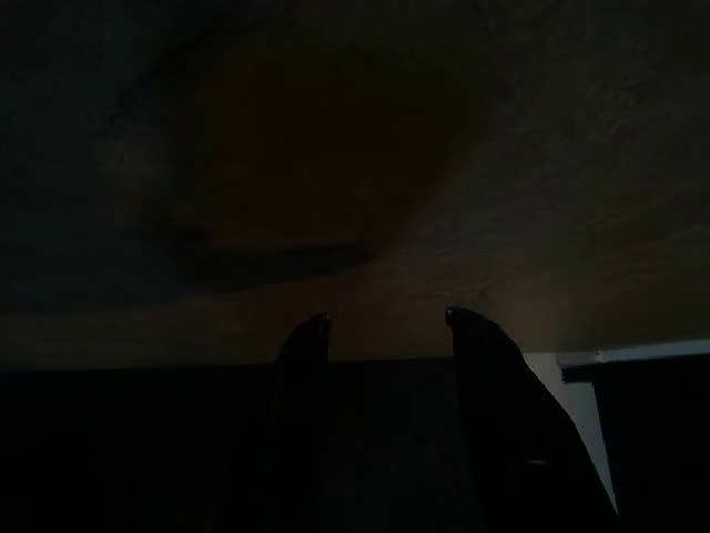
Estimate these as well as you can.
From where the picture was taken, the point at column 682, row 134 is about 8 cm away.
The depth offset of the point at column 324, row 219 relative to the point at column 407, row 126 is 3 cm.
The distance from the camera to the point at column 392, row 19 is 5 cm.
